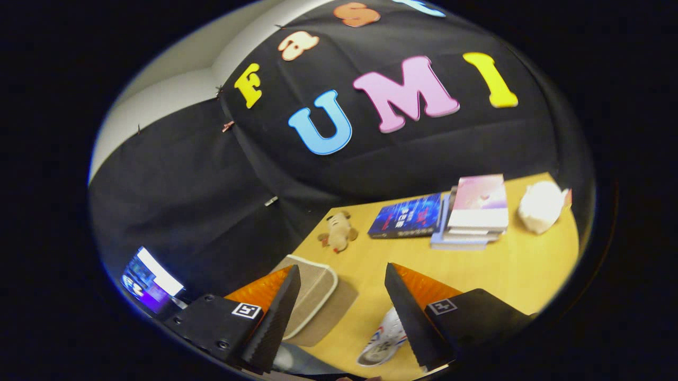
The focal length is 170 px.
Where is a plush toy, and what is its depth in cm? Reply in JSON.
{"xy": [342, 233], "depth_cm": 70.4}
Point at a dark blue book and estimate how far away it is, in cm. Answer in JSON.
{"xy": [406, 218], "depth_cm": 57.9}
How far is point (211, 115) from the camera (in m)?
0.982
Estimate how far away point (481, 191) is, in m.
0.433
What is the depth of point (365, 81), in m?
0.596
